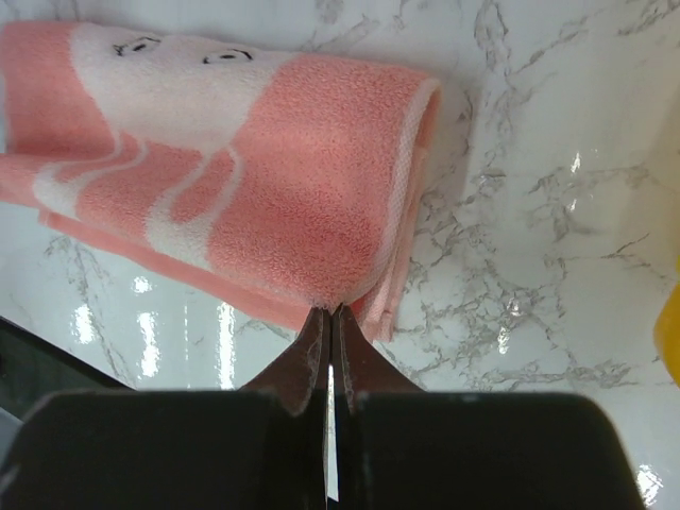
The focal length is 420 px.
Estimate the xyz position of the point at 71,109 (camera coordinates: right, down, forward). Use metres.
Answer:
(-0.146, -0.080, 0.225)

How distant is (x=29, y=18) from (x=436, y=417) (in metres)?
0.322

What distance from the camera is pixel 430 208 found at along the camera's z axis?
181mm

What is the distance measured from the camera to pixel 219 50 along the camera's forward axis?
0.605 ft

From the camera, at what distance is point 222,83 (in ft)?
0.584

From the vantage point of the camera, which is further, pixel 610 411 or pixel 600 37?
pixel 610 411

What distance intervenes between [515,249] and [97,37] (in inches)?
8.86

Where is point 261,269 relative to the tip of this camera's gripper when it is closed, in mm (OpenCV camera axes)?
(-28, -15, 14)

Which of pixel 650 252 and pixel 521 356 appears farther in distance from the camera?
pixel 521 356

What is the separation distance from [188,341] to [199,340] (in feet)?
0.035

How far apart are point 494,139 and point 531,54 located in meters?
0.031

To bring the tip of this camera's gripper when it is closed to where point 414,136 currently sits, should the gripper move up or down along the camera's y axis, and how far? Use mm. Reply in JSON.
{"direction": "up", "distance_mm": 63}

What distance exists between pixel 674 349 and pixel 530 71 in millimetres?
102

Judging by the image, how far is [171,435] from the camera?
0.105 ft

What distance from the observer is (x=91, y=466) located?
3.1 centimetres

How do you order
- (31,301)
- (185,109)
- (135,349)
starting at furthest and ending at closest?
(31,301), (135,349), (185,109)

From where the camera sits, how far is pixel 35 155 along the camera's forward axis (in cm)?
23.4

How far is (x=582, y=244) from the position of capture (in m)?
0.160

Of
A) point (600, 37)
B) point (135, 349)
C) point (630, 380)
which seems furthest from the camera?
point (135, 349)

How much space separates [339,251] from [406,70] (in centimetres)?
7.1

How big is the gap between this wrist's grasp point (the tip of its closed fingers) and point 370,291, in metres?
0.018

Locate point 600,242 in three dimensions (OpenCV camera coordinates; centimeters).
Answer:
(10.0, -0.5, 15.7)

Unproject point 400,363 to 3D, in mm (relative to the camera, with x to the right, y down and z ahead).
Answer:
(32, 56, 215)

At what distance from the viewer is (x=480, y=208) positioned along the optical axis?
17.2 cm

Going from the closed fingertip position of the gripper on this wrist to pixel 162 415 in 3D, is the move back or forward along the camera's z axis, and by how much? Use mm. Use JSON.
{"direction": "back", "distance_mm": 116}

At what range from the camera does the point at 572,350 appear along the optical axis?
0.176 m

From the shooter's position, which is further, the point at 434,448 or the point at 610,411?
the point at 610,411
